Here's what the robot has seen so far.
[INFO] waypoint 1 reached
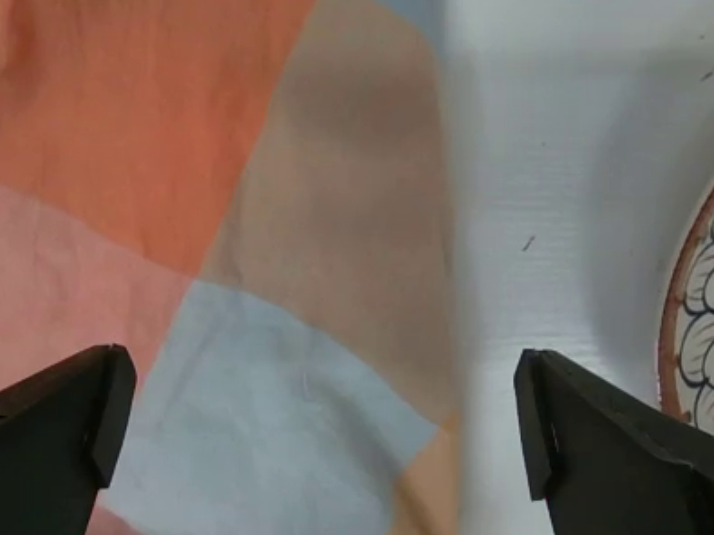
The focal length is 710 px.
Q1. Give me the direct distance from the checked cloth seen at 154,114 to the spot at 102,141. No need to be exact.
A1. About 0.02m, straight-line.

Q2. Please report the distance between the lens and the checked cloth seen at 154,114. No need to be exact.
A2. I'd say 0.22m.

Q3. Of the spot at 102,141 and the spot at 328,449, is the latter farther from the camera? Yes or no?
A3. Yes.

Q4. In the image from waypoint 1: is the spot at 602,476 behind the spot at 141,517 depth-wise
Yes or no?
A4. No.

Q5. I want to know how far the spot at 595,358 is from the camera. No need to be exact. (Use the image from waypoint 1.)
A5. It's about 0.26m away.

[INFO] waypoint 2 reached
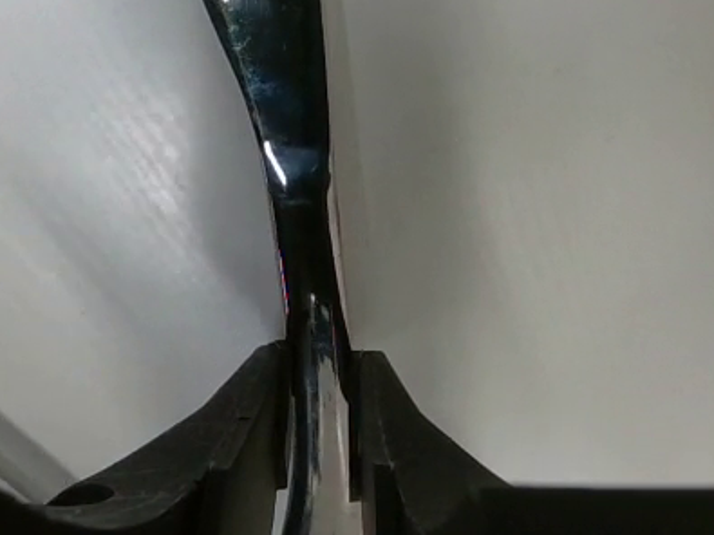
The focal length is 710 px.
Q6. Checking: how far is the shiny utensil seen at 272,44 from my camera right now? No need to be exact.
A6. 0.11m or so.

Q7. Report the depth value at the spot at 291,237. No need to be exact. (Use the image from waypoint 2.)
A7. Approximately 0.13m.

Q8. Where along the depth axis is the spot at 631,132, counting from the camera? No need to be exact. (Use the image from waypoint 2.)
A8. About 0.13m from the camera.

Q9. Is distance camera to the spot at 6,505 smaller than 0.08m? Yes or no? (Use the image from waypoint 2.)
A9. Yes.

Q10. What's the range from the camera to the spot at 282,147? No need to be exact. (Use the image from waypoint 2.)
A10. 0.12m from the camera.

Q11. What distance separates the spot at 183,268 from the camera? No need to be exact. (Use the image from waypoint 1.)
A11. It's 0.24m away.

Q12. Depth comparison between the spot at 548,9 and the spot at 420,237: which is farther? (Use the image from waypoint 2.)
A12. The farther one is the spot at 420,237.

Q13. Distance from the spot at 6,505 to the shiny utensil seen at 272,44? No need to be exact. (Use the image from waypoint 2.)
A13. 0.09m

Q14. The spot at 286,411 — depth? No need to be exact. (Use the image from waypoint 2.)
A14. 0.13m from the camera.

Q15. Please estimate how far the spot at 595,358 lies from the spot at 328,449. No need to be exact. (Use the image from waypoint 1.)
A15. My estimate is 0.10m.

